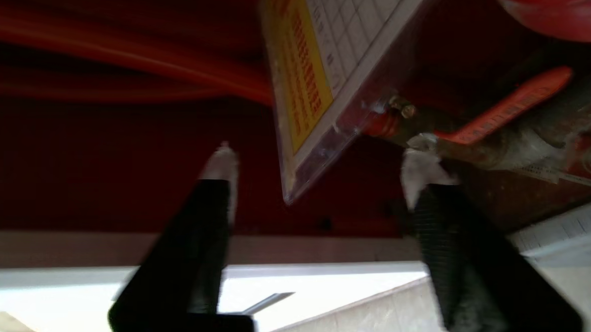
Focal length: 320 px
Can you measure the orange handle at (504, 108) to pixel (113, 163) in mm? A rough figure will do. roughly 244 mm
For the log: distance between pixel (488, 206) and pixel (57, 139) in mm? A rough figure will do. roughly 375 mm
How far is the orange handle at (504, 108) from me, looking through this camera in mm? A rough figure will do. roughly 172 mm
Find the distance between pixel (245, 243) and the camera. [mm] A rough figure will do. roughly 209 mm
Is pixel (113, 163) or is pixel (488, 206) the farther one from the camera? pixel (488, 206)
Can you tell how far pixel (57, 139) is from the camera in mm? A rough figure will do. roughly 218 mm
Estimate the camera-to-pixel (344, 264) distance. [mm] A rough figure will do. roughly 237 mm
